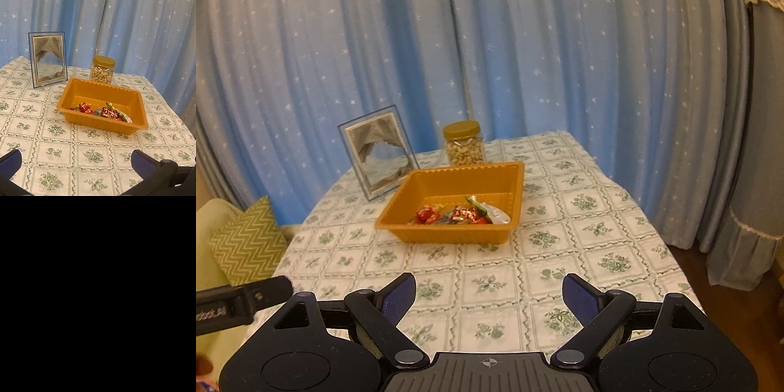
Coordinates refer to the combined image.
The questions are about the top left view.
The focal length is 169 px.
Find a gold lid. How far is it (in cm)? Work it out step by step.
Pixel: (104, 61)
Opposite edges: (93, 58), (115, 64)
Span in pixels = √((115 − 93)² + (64 − 58)²) = 23 px
Actual span ≈ 9.0 cm
Distance from the camera = focal length × actual span / span in pixels = 169 × 9.0 / 23 = 66.1 cm
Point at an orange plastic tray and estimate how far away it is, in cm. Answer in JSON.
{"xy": [135, 105], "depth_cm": 58.8}
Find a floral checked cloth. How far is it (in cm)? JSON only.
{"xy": [27, 125], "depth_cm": 48.7}
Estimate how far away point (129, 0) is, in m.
0.771
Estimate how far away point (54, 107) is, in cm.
57.8
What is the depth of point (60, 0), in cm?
75.9
